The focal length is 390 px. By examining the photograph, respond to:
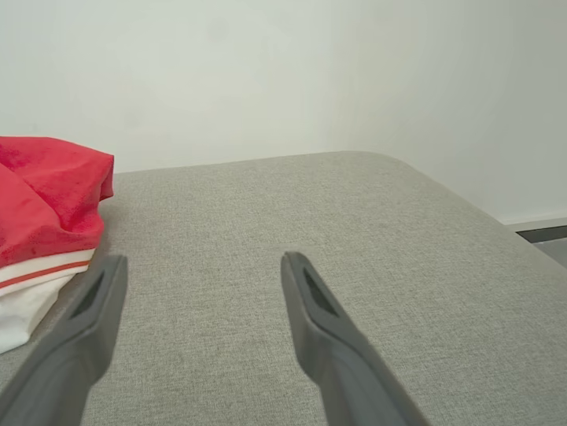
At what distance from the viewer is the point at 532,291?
0.31 meters

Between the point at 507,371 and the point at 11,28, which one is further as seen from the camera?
the point at 11,28

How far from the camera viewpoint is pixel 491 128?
852 mm

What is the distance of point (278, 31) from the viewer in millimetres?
659

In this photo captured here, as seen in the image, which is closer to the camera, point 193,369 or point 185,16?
point 193,369

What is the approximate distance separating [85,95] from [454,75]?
25.78 inches

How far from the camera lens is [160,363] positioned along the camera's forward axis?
222mm

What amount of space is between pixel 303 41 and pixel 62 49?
0.39 meters

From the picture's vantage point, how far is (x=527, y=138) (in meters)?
0.89

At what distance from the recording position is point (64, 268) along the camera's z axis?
249mm

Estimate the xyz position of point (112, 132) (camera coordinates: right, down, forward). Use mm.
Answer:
(-293, -141, 642)

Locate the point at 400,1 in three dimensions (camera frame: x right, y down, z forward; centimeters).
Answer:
(18.8, -34.3, 69.7)

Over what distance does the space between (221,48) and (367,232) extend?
436 mm

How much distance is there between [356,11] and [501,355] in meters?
0.60

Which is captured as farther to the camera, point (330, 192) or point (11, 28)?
point (11, 28)

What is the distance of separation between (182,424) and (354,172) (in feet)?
1.25

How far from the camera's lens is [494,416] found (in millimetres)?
213

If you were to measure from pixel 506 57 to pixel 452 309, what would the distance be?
68.0cm

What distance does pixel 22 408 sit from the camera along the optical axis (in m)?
0.06

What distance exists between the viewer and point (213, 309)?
0.859 ft

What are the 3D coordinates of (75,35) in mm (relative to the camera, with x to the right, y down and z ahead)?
(-317, -276, 571)

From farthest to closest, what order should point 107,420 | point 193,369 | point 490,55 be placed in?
point 490,55, point 193,369, point 107,420

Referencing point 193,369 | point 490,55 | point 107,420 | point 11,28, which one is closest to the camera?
point 107,420
